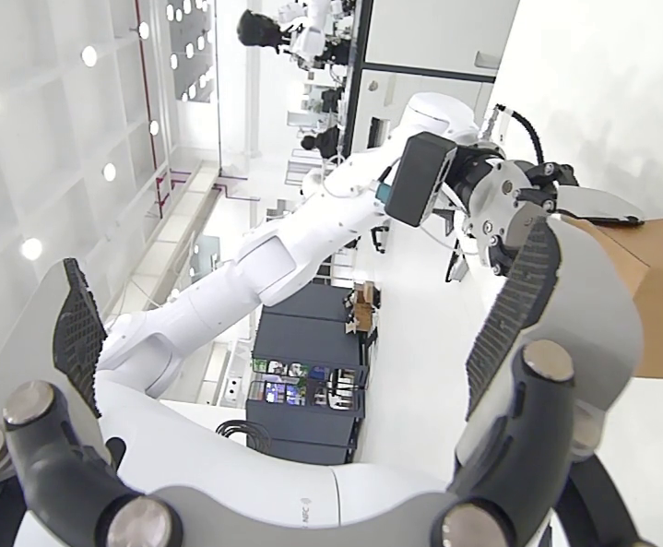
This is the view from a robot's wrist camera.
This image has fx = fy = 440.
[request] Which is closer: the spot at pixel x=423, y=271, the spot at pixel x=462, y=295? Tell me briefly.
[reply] The spot at pixel x=462, y=295, by the look of it.
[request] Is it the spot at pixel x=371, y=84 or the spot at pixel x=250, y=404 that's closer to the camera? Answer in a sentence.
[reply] Pretty sure it's the spot at pixel x=371, y=84.
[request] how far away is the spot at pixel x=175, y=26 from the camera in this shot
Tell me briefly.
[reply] 5.56 m, roughly.
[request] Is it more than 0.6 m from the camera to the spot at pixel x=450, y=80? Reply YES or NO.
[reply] YES
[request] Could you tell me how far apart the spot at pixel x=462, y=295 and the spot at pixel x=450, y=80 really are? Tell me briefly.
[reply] Roughly 1.79 m.
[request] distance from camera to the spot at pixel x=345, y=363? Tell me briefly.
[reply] Depth: 5.00 m.
